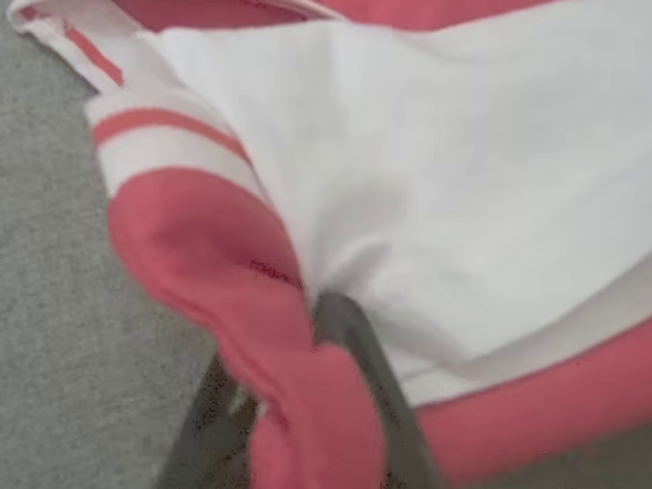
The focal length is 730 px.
Query: Which one is more distant from the lens: the surface at column 274, row 180 or the surface at column 85, row 482?
A. the surface at column 274, row 180 B. the surface at column 85, row 482
Result: B
Query: Does the camera see the surface at column 578, row 189 at a greater distance than the surface at column 470, row 18?
A. No B. Yes
Result: A
Query: Distance of the surface at column 554, row 327 from the lens?
A. 4.4 inches B. 2.8 inches
Result: A
Query: Tell me the distance from the viewpoint to the surface at column 48, row 396.
A. 3.1 inches B. 5.4 inches
Result: B
Query: Under 2.7 inches from the camera, the surface at column 95, row 73?
A. No B. Yes
Result: A
